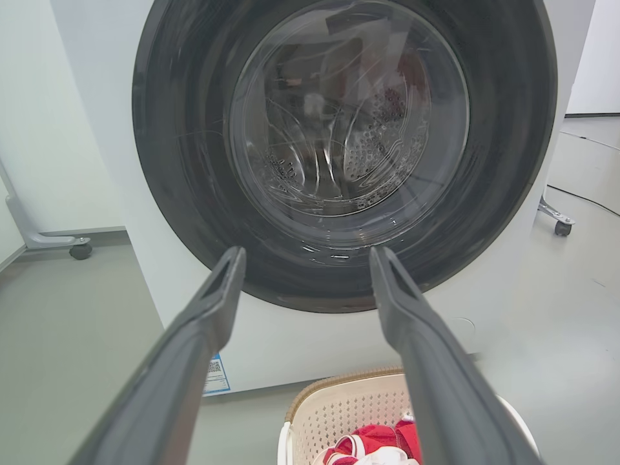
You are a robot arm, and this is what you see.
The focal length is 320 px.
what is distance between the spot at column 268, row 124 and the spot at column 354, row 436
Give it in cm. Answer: 47.2 centimeters
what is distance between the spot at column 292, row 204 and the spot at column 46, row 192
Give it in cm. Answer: 111.2 centimeters
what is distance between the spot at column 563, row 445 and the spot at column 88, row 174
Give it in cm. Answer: 146.1 centimeters
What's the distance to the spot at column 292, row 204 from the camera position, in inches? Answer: 17.8 inches
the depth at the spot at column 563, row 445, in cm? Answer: 49.5 centimeters
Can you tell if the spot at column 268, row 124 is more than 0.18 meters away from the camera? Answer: Yep
